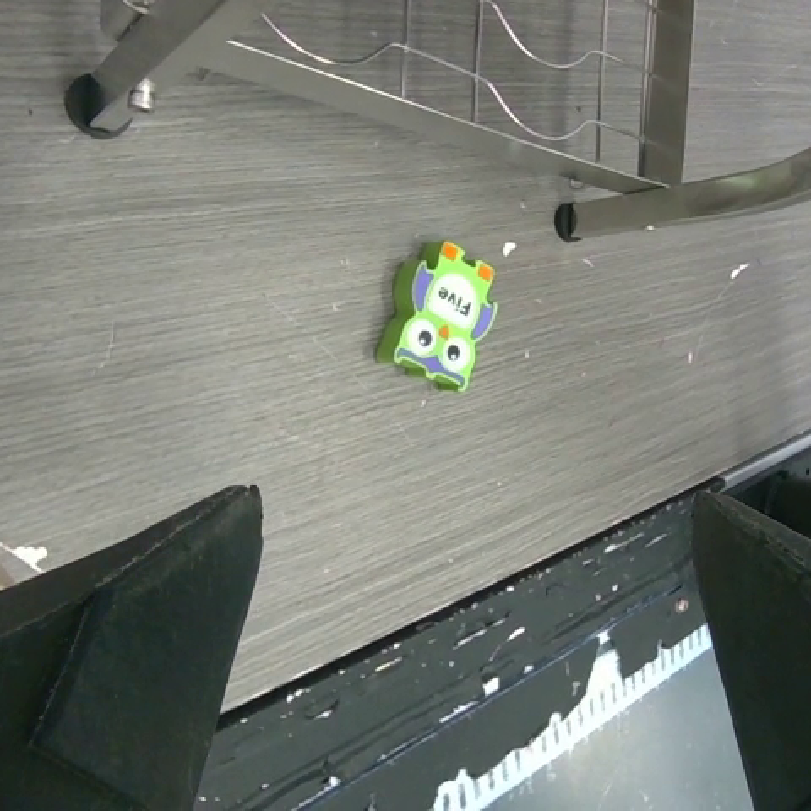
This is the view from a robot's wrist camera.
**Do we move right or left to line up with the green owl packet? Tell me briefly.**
I'm going with left.

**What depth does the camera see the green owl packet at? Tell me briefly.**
About 375mm.

